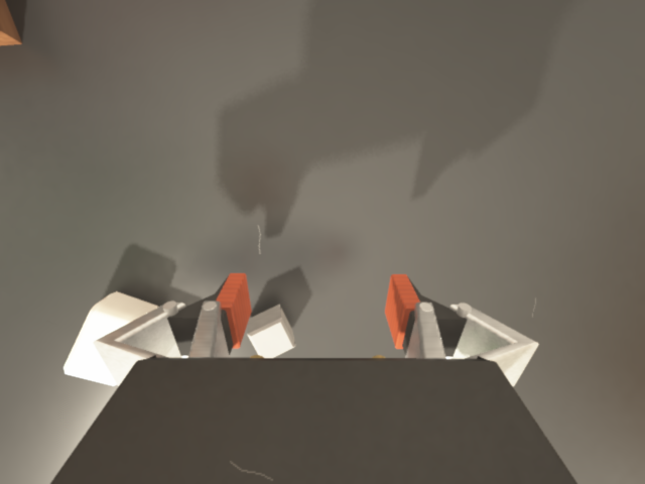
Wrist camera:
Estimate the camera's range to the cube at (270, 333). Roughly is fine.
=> about 14 cm
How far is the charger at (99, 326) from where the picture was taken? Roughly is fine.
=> about 12 cm
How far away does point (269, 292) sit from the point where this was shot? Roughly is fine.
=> about 16 cm
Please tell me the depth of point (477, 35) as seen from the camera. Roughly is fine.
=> about 16 cm
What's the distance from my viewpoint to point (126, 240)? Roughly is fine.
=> about 14 cm
